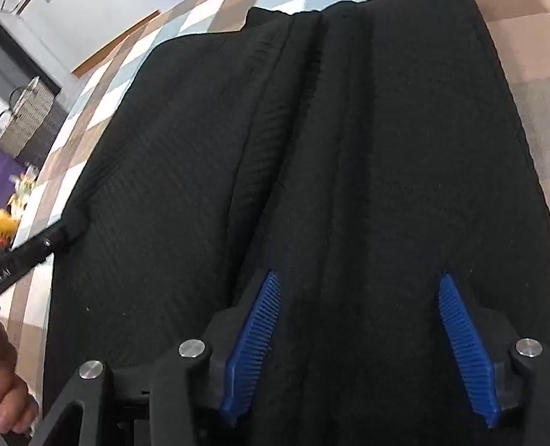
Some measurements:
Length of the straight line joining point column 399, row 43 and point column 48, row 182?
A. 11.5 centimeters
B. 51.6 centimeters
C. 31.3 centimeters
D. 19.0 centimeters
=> B.
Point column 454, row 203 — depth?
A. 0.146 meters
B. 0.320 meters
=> A.
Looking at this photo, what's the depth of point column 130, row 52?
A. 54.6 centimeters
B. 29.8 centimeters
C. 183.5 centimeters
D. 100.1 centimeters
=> A.
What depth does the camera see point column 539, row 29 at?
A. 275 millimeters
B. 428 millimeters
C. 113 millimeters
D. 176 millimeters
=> D.
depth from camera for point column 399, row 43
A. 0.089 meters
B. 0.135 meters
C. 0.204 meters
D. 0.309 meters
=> C.
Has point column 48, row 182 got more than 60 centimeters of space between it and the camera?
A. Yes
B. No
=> B.
